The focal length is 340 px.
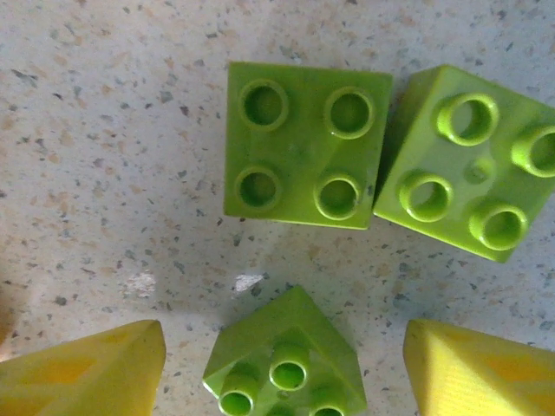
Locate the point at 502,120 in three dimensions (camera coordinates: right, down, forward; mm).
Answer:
(42, -17, 63)

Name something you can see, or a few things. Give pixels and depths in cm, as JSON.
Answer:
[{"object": "tilted green brick", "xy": [284, 360], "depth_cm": 7.7}]

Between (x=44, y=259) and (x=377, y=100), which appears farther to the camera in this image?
(x=44, y=259)

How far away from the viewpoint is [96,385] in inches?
2.40

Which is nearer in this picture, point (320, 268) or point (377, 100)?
point (377, 100)

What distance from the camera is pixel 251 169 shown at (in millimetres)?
66

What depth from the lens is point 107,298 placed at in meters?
0.105

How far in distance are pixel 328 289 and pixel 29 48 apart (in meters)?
0.101

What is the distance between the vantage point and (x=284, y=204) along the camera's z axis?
7.0 cm

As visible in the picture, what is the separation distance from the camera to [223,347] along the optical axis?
94 millimetres

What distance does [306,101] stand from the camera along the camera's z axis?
64 mm

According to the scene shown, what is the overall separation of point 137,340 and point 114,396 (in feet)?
0.042

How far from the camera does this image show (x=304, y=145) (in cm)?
6.6

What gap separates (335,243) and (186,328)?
54 millimetres

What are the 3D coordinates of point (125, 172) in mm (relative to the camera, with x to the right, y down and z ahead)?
(-42, -11, 92)

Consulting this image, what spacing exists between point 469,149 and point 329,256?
0.045 meters

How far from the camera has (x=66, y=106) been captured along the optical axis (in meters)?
0.088
